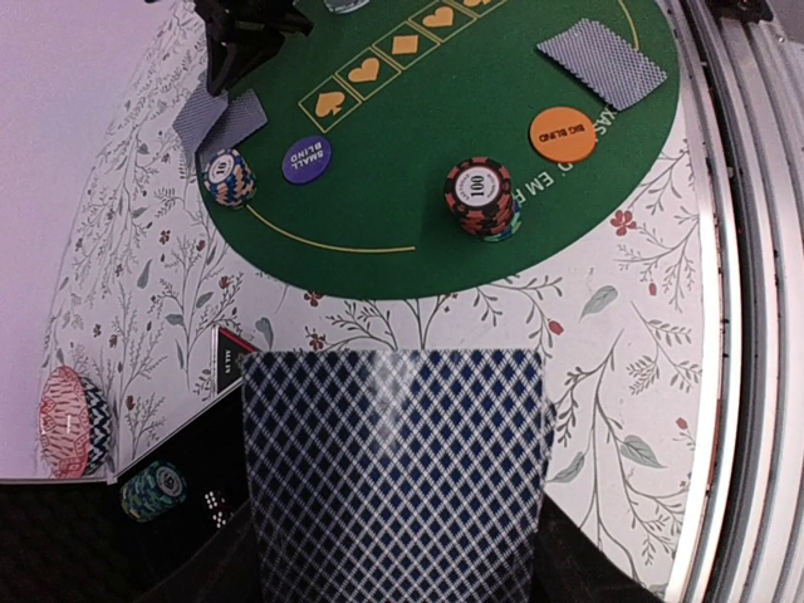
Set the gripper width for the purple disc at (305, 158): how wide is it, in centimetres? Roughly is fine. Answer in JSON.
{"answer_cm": 5}

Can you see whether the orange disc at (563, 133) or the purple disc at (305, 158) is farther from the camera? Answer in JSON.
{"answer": "purple disc"}

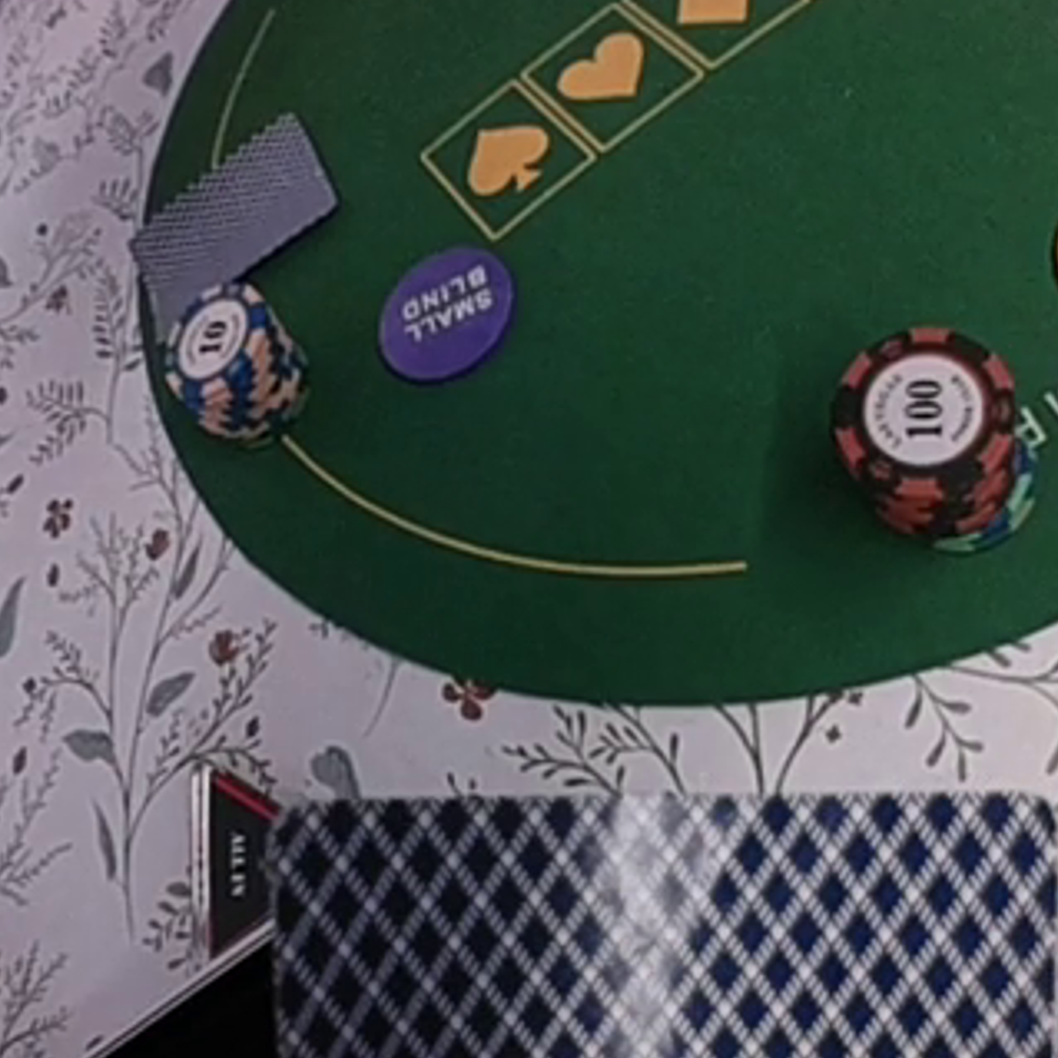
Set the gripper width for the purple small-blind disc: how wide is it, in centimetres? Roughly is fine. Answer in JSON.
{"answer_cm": 5}

